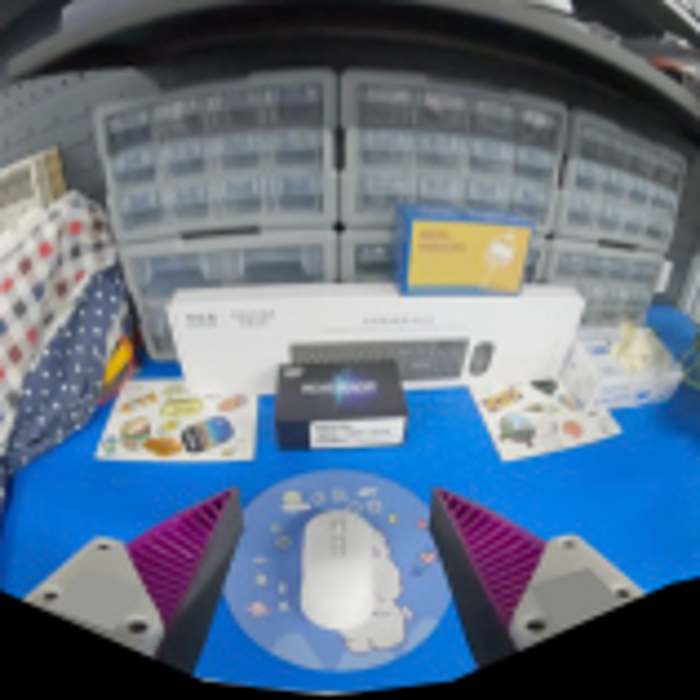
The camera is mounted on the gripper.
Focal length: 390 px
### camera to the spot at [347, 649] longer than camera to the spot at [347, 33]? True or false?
False.

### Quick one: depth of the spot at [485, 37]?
309 mm.

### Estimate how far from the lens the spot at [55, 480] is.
351 mm.

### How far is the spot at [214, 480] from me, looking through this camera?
387 mm.

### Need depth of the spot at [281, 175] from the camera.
396 mm.

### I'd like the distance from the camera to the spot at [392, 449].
431 mm.

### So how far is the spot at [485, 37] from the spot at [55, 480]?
734 mm.

